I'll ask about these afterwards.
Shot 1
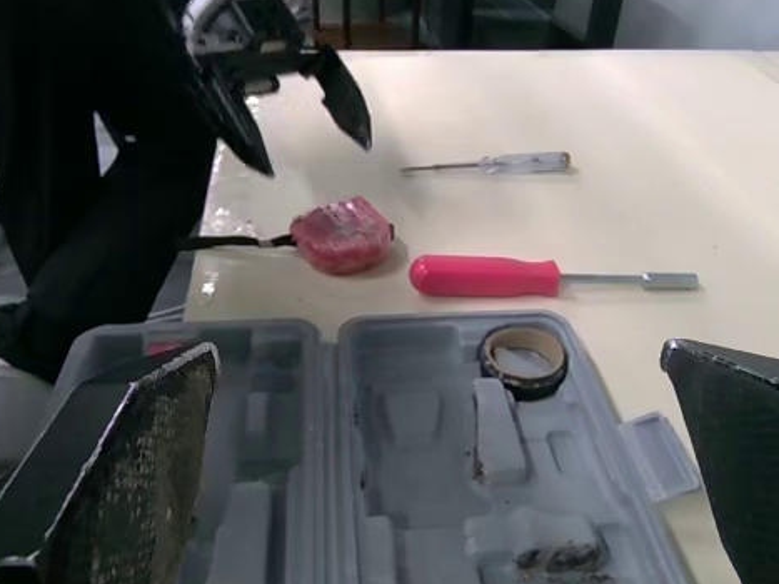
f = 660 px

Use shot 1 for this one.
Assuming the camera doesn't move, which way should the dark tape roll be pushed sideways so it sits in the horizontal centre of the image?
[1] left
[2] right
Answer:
1
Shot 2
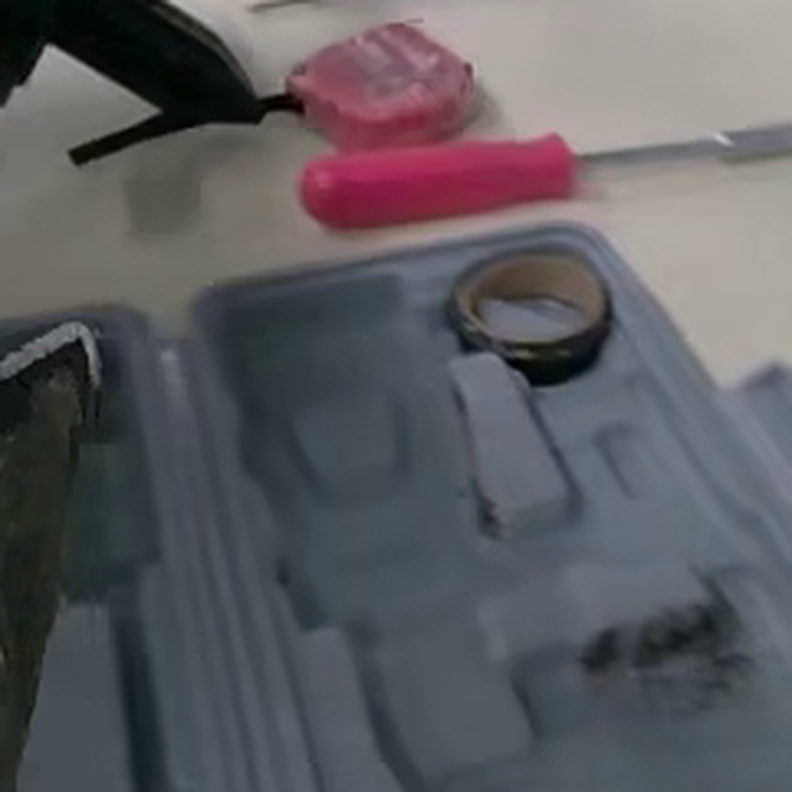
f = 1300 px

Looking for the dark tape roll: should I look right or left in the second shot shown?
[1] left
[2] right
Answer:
2
